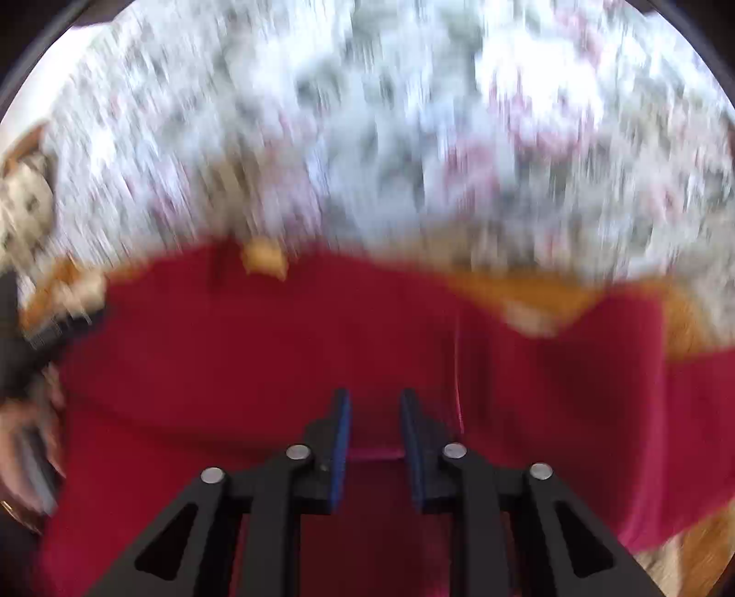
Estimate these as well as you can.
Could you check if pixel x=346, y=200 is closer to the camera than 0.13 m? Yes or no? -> no
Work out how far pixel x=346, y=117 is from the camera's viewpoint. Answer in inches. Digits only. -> 7.2
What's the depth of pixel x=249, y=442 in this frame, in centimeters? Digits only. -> 13.1
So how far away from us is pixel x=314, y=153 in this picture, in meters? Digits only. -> 0.200
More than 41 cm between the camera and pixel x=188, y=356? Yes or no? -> no
